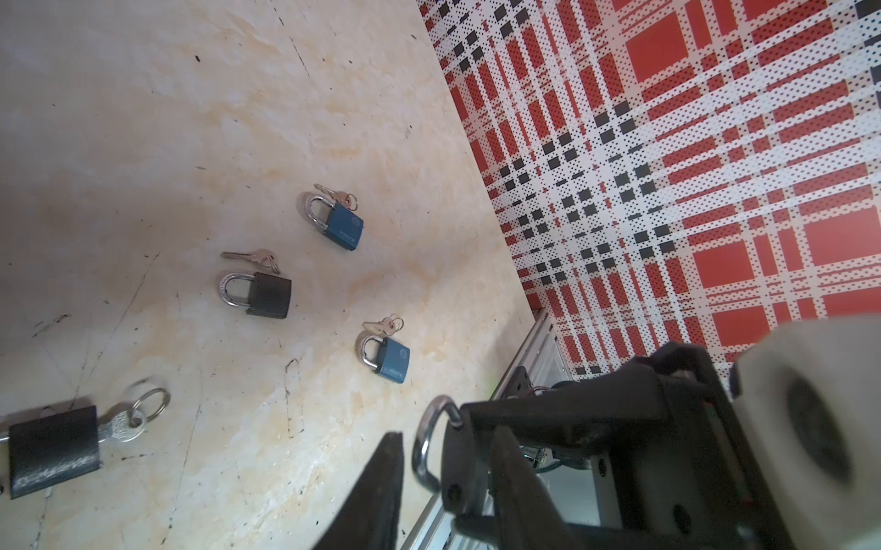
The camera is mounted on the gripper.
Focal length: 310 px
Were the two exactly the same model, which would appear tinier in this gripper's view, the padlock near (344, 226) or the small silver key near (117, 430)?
the padlock
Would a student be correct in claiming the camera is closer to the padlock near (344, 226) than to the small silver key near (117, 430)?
no
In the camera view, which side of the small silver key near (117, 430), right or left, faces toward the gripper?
right
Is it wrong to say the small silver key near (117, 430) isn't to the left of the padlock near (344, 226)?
yes
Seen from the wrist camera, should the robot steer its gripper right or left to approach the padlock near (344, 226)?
left
